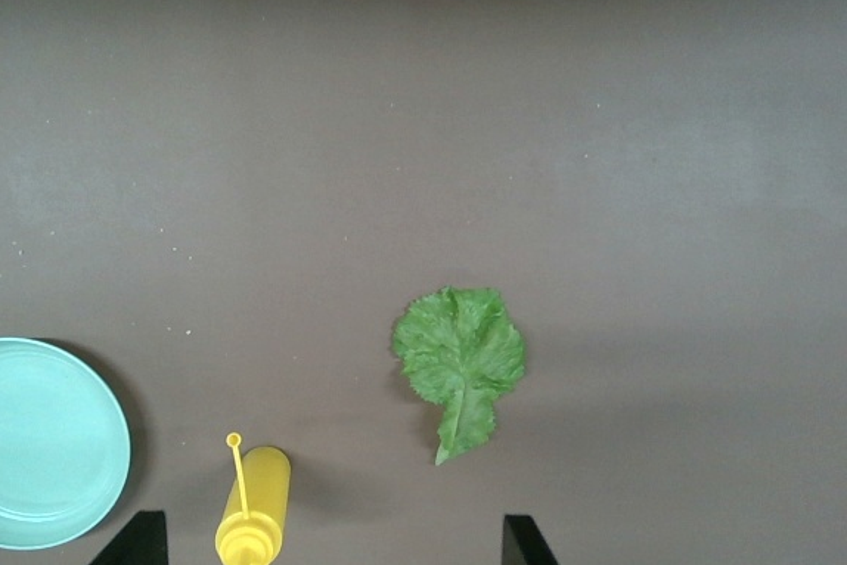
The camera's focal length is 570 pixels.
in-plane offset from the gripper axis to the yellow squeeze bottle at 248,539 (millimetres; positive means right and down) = (-77, 120)
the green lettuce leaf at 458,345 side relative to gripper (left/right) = right
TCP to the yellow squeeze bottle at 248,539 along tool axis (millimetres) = 221
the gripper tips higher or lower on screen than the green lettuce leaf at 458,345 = lower
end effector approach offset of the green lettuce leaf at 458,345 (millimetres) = 369
